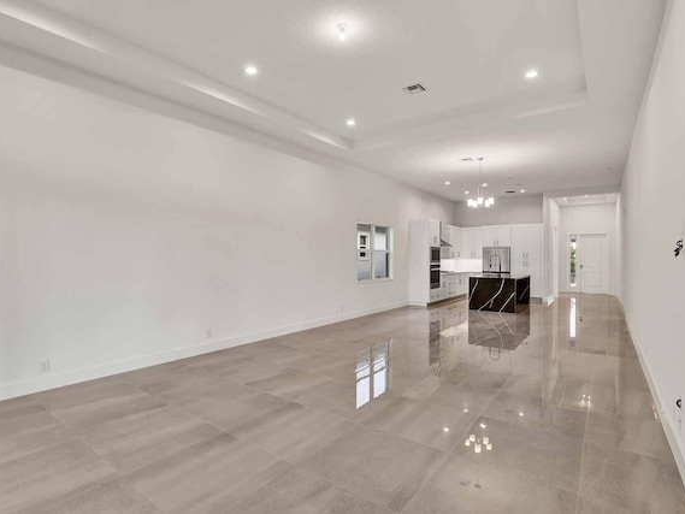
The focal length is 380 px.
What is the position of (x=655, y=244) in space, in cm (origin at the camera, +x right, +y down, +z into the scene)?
(295, -11, 365)

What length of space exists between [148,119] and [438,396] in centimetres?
442

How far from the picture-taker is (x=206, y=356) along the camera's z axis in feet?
16.0

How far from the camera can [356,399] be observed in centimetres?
350

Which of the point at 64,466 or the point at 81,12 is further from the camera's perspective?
the point at 81,12

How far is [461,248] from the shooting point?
12351mm

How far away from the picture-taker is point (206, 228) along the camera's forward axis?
199 inches

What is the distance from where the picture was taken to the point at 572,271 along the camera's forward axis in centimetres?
1327

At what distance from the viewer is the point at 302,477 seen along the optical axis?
2.27 meters

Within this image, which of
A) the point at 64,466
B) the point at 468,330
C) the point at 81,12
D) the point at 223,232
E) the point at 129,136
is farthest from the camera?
the point at 468,330

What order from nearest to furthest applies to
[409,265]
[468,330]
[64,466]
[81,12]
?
[64,466], [81,12], [468,330], [409,265]

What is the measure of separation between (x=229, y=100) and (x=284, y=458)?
4109 millimetres

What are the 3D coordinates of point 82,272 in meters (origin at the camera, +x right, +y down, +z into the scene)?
(-2.70, 0.16, 3.89)

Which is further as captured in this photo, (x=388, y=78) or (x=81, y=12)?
(x=388, y=78)

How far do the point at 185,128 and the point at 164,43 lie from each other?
1210 millimetres

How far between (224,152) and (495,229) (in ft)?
30.0

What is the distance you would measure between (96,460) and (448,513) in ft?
7.22

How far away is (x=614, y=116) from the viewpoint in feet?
16.7

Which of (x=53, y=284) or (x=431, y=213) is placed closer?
(x=53, y=284)

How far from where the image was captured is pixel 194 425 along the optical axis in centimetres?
296

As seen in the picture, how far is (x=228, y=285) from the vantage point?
5.31m

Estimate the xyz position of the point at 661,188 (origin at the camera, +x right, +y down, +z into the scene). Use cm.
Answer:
(270, -58, 327)

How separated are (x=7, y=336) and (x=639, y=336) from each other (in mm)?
7155
